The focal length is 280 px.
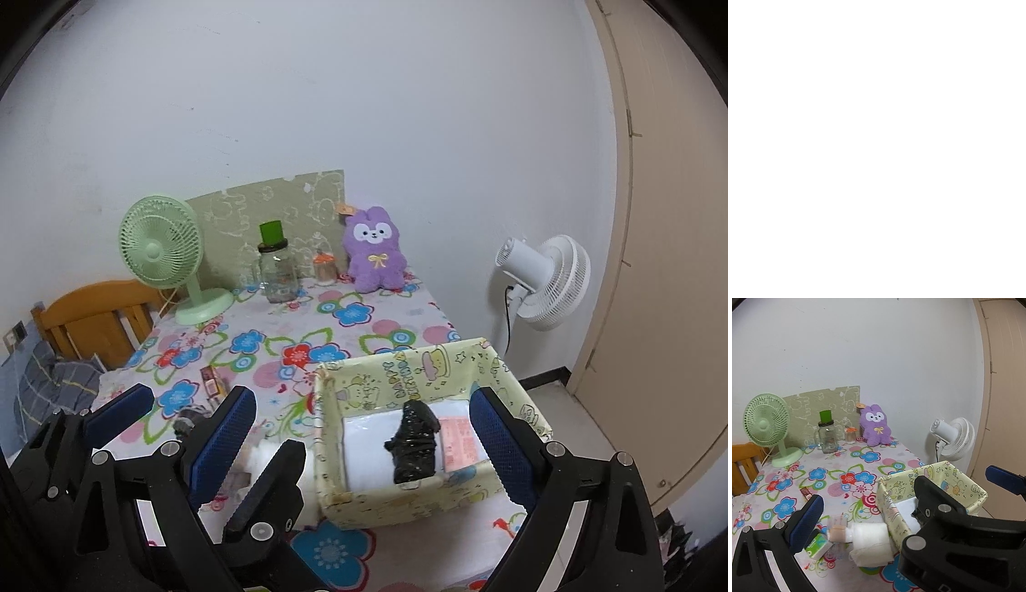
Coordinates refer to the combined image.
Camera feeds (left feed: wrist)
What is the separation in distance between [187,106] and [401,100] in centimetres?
56.7

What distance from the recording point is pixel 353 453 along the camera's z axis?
283 mm

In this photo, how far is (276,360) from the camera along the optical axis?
452mm

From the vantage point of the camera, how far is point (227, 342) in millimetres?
511

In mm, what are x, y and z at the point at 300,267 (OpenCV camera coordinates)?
(-167, -123, 751)

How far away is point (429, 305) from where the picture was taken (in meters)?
0.573

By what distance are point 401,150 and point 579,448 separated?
1.332m

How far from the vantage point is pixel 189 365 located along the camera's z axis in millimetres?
454

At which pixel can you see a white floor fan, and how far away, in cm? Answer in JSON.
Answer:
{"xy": [546, 280], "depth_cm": 63.0}

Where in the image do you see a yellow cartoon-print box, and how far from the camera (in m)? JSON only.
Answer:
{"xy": [509, 381], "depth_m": 0.241}

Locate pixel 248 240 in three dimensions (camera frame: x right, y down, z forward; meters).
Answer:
(-0.305, -0.193, 0.694)

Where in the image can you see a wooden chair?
[95,319]

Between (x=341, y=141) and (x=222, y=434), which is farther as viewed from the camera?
(x=341, y=141)

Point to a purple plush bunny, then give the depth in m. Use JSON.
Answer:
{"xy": [375, 257], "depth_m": 0.623}

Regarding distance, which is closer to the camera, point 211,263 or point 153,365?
point 153,365

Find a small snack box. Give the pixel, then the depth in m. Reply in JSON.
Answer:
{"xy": [210, 381], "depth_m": 0.341}

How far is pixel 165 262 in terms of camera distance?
1.538 feet

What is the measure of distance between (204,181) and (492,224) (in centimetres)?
82.0

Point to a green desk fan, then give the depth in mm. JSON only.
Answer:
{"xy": [167, 255], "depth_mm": 463}

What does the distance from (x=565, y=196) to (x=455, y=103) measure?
493mm

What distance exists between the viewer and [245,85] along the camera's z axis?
0.485 meters

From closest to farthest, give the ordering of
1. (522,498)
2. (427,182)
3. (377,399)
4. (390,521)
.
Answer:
(522,498)
(390,521)
(377,399)
(427,182)

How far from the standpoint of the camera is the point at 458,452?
0.257 meters
